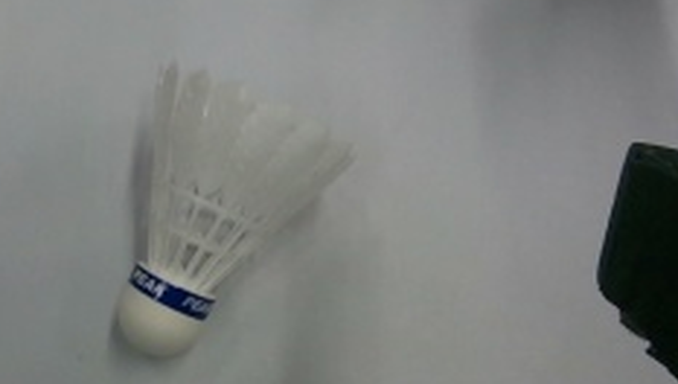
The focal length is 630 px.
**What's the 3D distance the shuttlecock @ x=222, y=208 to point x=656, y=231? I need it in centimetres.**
I'd say 10.8cm.

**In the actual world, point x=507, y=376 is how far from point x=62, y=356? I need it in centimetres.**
That's roughly 13.3cm.

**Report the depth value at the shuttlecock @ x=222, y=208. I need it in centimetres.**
I'd estimate 16.9cm.

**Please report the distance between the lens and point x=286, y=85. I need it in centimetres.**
Roughly 22.8cm from the viewpoint.

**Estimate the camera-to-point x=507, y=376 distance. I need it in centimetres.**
19.9cm from the camera.

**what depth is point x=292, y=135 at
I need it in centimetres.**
I'd say 16.8cm.

